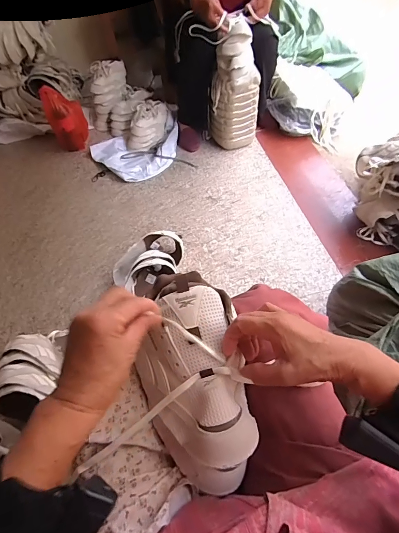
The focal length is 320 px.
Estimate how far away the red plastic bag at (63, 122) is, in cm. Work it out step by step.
Edges: (45, 85), (77, 151)
True span ≈ 32.5 cm
Span in pixels = sqrt((77 - 45)^2 + (151 - 85)^2) = 73 px
Distance = focal length * true span / span in pixels = 320 * 32.5 / 73 = 142.5 cm
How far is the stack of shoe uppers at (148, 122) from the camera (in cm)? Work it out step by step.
Edges: (155, 100), (142, 151)
True span ≈ 23.7 cm
Span in pixels = sqrt((155 - 142)^2 + (151 - 100)^2) = 53 px
Distance = focal length * true span / span in pixels = 320 * 23.7 / 53 = 143.1 cm
